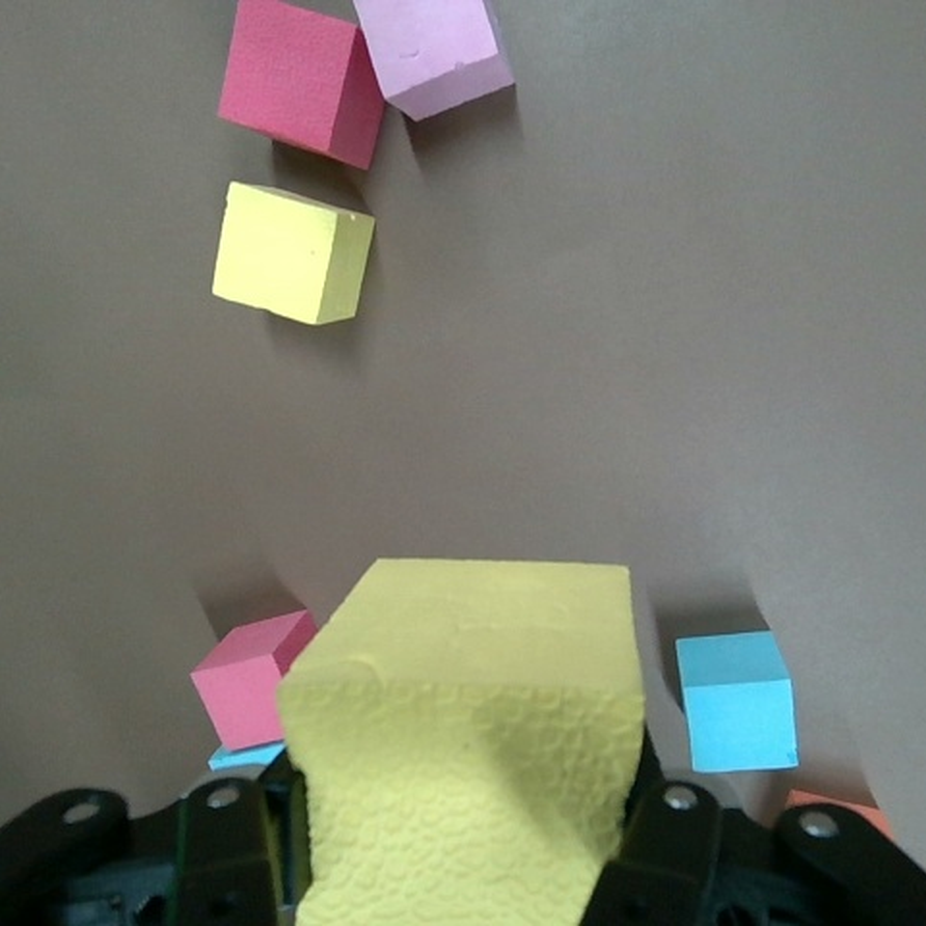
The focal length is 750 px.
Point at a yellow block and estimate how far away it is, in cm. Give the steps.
Position in the image: (294, 251)
Edge pixels: (221, 241), (363, 271)
Size in pixels = √((363 − 221)² + (271 − 241)²) = 145 px
Real size ≈ 7.7 cm
Distance from the camera = focal length × real size / size in pixels = 750 × 7.7 / 145 = 39.8 cm
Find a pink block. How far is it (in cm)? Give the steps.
Position in the image: (301, 87)
Edge pixels: (230, 56), (383, 104)
Size in pixels = √((383 − 230)² + (104 − 56)²) = 160 px
Real size ≈ 7.8 cm
Distance from the camera = focal length × real size / size in pixels = 750 × 7.8 / 160 = 36.6 cm
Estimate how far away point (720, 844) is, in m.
0.10
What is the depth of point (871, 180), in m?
0.40
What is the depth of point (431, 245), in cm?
43.4
